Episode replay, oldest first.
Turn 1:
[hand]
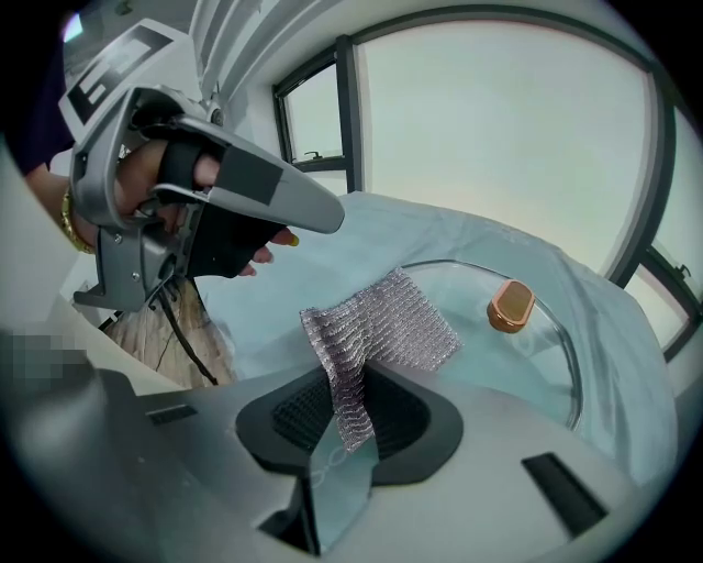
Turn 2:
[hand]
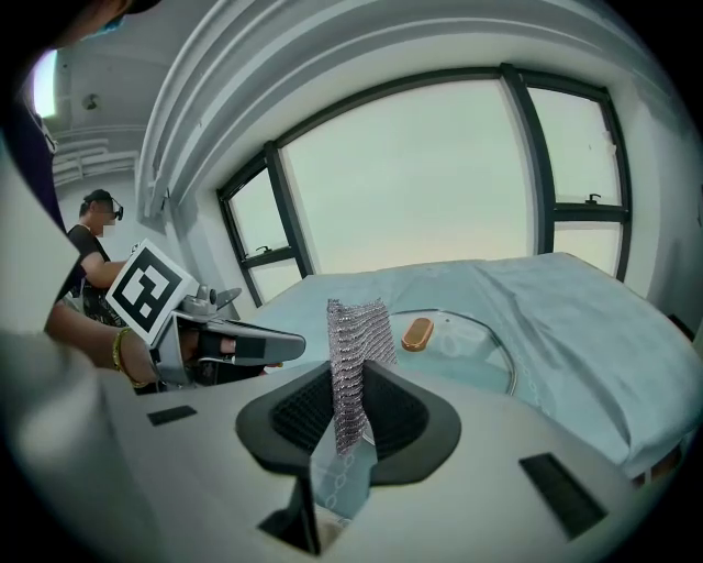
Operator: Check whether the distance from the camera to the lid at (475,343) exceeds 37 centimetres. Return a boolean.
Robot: false
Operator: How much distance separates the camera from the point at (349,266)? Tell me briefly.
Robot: 126.2 centimetres from the camera.
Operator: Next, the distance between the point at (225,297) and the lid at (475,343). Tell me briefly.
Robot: ~165.2 centimetres
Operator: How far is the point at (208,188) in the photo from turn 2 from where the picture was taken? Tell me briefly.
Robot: 129.2 centimetres from the camera.
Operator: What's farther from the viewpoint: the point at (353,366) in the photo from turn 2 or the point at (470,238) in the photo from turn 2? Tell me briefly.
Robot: The farther one is the point at (470,238) in the photo from turn 2.
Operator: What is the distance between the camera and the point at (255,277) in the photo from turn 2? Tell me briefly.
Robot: It's 178.7 centimetres away.
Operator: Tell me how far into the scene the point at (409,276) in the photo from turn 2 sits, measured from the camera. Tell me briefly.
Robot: Approximately 61.9 centimetres.
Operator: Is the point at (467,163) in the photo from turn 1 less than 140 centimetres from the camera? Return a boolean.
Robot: true
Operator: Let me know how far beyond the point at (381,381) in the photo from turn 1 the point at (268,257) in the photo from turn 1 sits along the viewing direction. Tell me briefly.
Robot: Something like 2.9 centimetres.
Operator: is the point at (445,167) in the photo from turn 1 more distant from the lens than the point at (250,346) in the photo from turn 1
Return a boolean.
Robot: true
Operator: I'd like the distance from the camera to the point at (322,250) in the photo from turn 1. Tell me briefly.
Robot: About 34.2 centimetres.
